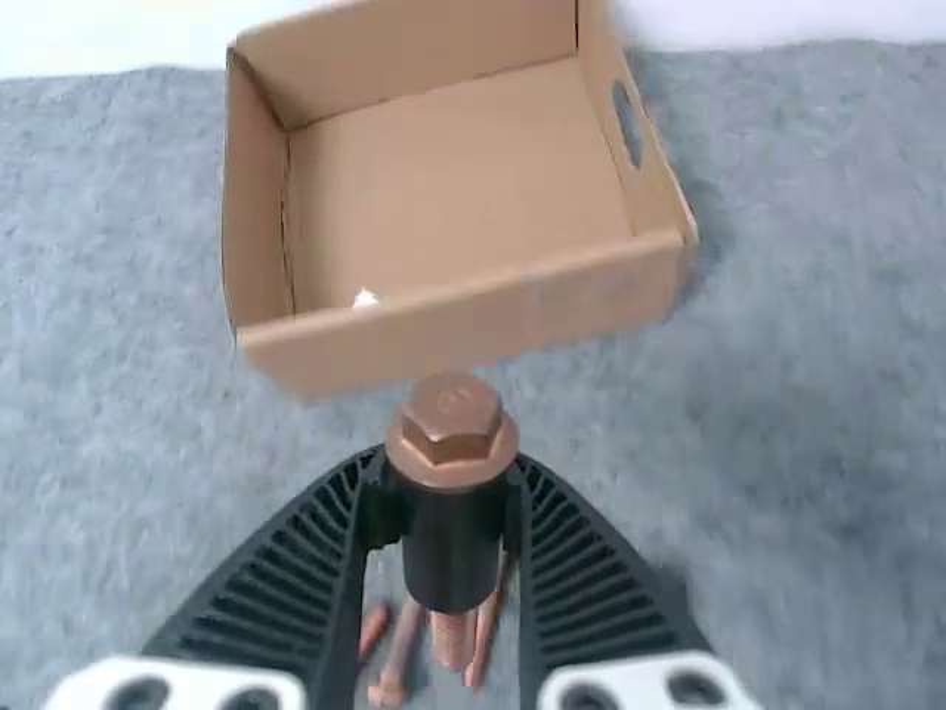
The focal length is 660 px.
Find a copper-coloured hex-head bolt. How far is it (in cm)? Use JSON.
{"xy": [451, 437], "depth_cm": 10.8}
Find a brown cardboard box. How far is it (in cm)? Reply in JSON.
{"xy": [429, 156], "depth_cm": 38.3}
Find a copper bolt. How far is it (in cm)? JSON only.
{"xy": [395, 661], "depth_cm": 26.4}
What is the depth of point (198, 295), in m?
0.37
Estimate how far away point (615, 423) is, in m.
0.30
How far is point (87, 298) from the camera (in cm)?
37.7
